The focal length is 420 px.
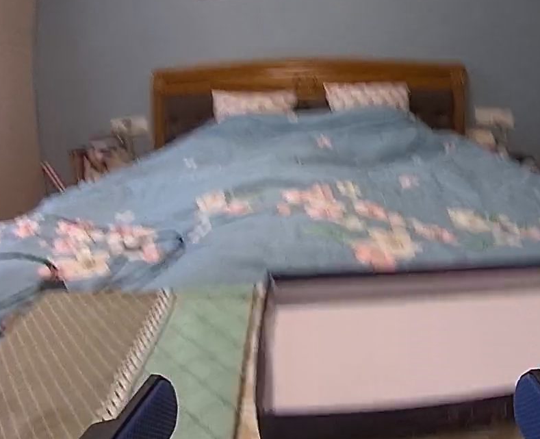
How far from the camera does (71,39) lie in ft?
7.897

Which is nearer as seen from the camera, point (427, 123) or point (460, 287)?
point (460, 287)

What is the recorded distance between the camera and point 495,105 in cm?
222.5

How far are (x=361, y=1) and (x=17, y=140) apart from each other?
2274 mm

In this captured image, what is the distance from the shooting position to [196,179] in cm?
116.7

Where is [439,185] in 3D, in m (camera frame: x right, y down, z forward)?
(0.494, -0.106, 1.174)

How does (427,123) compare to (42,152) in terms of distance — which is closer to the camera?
(427,123)

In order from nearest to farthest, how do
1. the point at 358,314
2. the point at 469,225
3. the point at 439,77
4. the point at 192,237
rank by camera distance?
the point at 358,314 < the point at 192,237 < the point at 469,225 < the point at 439,77

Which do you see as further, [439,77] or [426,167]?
[439,77]

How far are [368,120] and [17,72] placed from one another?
7.348 ft

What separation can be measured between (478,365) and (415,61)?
7.472 ft

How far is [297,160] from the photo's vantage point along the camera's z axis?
4.435 ft

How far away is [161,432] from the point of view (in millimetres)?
95

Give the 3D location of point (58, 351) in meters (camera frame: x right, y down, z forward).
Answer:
(-0.192, 0.110, 0.328)

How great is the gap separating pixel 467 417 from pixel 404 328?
0.410 feet

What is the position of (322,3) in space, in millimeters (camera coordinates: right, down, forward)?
(250, -1249, 2191)

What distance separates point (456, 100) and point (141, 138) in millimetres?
1895

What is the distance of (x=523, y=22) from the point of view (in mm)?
2039

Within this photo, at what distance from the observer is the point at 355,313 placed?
363 millimetres

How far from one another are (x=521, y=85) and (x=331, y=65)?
1176 millimetres

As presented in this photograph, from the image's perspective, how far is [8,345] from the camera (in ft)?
1.098

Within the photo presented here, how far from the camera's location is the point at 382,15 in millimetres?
2168

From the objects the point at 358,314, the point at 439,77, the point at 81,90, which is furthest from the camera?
the point at 81,90
